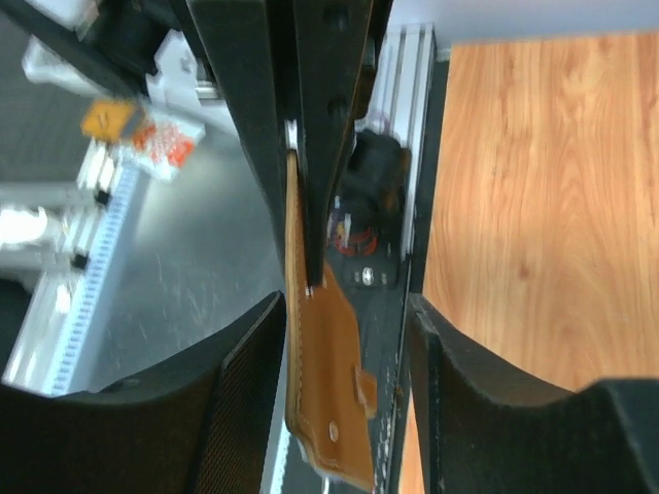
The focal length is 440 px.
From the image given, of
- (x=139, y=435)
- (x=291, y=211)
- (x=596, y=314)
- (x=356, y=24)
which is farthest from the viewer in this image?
(x=596, y=314)

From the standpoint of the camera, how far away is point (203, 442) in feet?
0.247

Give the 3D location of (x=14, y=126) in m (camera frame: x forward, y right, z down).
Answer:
(2.359, -1.589, -0.614)

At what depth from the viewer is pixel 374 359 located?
20.42 inches

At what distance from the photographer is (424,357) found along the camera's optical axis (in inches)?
4.12

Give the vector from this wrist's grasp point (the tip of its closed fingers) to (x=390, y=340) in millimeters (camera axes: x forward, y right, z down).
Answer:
(371, 67, 91)

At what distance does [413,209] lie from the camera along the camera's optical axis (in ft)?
1.885

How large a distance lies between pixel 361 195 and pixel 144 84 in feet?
0.730

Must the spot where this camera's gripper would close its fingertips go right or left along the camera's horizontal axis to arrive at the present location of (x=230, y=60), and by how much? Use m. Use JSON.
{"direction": "left", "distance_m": 0.036}

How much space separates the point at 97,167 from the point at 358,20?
784mm

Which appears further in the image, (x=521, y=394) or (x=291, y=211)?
(x=291, y=211)

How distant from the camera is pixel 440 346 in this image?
3.71 inches

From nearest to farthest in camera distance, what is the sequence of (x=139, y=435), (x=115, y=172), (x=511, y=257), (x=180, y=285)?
1. (x=139, y=435)
2. (x=511, y=257)
3. (x=180, y=285)
4. (x=115, y=172)

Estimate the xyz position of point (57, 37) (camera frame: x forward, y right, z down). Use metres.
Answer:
(0.364, -0.214, -0.166)

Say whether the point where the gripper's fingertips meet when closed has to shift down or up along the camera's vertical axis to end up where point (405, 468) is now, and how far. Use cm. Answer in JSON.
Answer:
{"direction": "down", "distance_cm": 21.9}

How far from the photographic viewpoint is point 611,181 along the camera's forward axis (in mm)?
494

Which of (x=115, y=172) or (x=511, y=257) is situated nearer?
(x=511, y=257)

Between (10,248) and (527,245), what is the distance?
79.3 centimetres

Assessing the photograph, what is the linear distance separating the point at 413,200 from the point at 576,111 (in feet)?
0.771

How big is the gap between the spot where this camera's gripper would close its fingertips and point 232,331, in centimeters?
5.1

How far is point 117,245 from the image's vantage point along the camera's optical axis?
0.714m

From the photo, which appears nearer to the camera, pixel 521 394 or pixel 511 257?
pixel 521 394

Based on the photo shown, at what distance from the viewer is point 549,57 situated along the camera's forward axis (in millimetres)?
577

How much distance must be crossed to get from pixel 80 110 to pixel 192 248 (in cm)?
197.7

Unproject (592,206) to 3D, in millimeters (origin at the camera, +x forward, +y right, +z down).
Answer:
(493, 308, -47)

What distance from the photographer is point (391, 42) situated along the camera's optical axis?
67.7 centimetres

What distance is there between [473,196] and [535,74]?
0.197 meters
